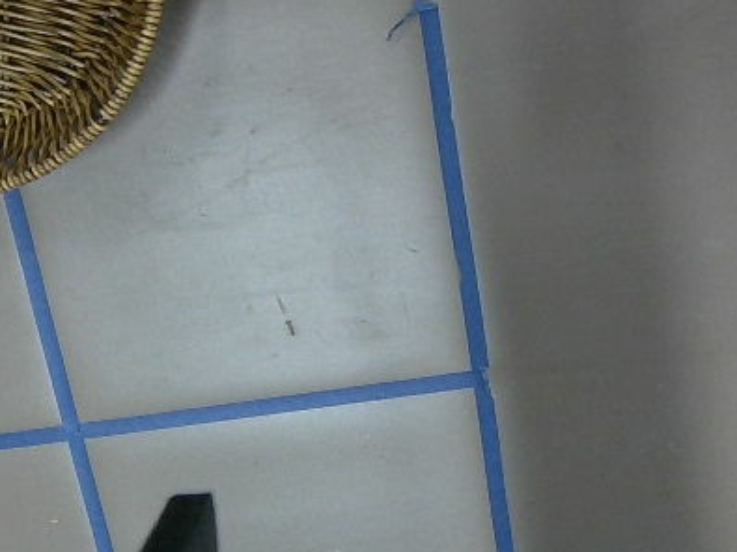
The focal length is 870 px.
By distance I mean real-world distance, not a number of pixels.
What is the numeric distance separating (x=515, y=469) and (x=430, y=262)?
5.30 inches

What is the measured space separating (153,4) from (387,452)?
276 mm

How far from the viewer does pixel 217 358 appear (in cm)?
50.3

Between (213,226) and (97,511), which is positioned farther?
(97,511)

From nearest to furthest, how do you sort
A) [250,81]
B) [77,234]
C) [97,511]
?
1. [250,81]
2. [77,234]
3. [97,511]

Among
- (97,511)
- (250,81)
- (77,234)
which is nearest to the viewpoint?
(250,81)

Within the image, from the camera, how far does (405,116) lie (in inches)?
17.81

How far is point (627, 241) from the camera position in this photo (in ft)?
1.520

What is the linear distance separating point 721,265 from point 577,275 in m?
0.077

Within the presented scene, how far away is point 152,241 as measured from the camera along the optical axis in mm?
485

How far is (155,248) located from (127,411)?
10.2 cm

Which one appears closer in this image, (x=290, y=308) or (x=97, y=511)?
(x=290, y=308)

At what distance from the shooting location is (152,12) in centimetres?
41.7

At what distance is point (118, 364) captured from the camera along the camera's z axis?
509mm

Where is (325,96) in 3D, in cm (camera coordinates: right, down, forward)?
(-2.2, -9.4, 45.3)

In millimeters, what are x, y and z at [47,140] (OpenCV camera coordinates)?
(-164, -69, 448)

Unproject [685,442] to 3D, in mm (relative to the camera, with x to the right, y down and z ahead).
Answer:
(181, 95, 496)

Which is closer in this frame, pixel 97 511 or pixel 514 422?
pixel 514 422

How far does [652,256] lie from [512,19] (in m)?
0.147

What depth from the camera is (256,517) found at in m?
0.532

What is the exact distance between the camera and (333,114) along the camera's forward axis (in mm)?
455

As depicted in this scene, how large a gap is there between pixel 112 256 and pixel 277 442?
0.467 ft

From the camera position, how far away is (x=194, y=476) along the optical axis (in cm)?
52.7
